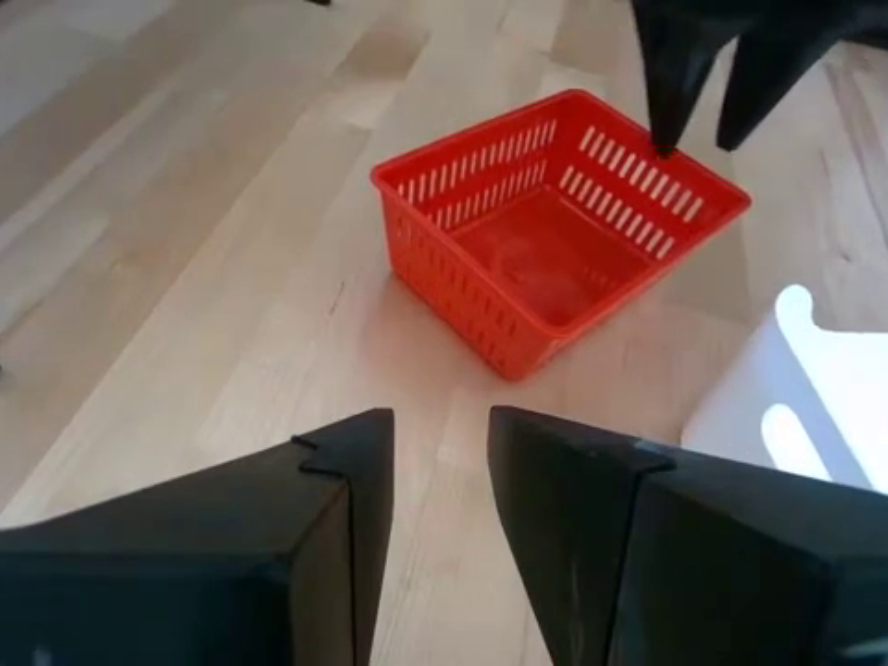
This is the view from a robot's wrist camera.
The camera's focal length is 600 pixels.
Please report the up or down distance, in the wrist camera image, between the gripper's pointing line and the red basket @ column 542, row 215. Give it in m.
=> 0.004 m up
What advance is still needed to bring the fingertips level with the red basket @ column 542, row 215? Give it in m.
=> 0.262 m
Q: lateral offset of the red basket @ column 542, row 215 from the end effector's fingertips. Give it in m.
=> 0.085 m to the right
If the gripper were to line up with the white basket @ column 833, row 406, would it shift left or right?
=> right
Report the depth value at the white basket @ column 833, row 406. Give it in m.
=> 0.188 m
